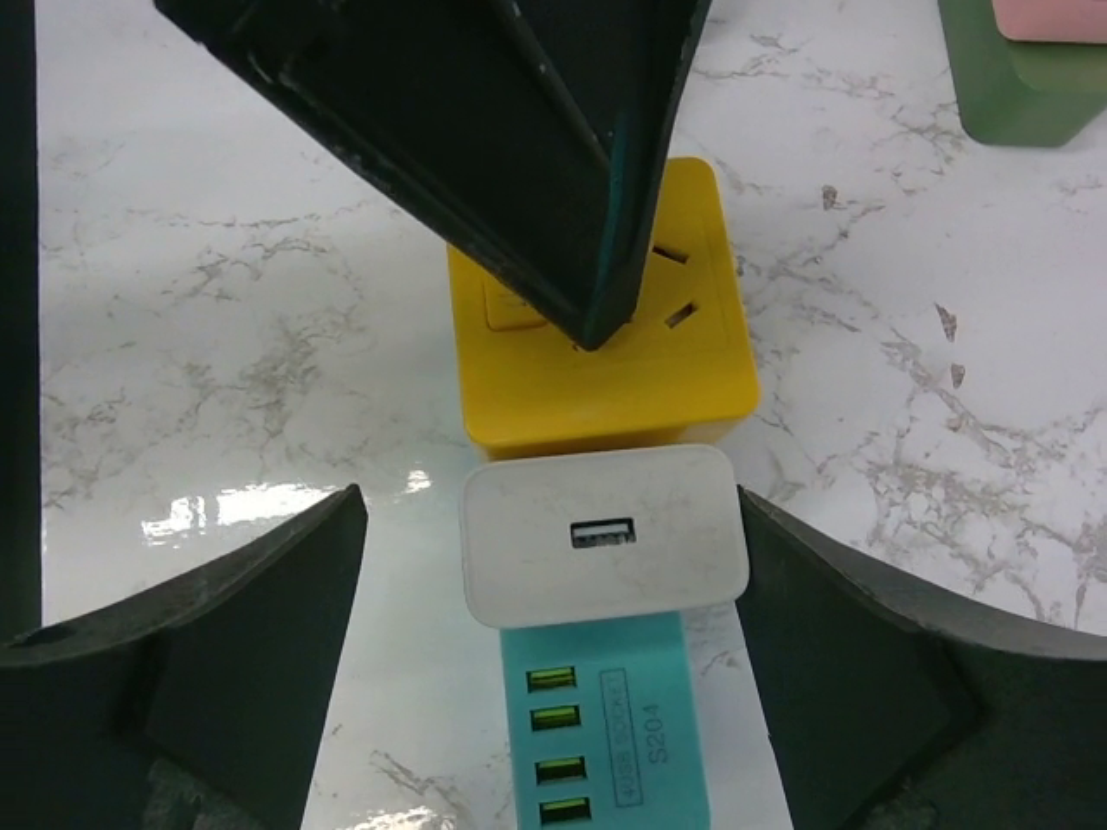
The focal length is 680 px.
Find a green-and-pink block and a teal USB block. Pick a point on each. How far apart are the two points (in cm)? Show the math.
Green-and-pink block: pixel (1036, 71), depth ≈ 23.9 cm
Teal USB block: pixel (606, 735), depth ≈ 17.1 cm
Difference in the image plane ≈ 25.9 cm
Depth difference = 23.9 − 17.1 = 6.8 cm
Total distance = √(difference in the image plane² + depth difference²) = √(25.9² + 6.8²) = 26.8 cm
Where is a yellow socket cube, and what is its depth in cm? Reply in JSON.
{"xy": [606, 389], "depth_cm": 13.2}
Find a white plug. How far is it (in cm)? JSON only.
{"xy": [606, 550], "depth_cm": 12.9}
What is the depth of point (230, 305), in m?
0.227
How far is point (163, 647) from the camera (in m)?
0.075
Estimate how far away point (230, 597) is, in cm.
9.1
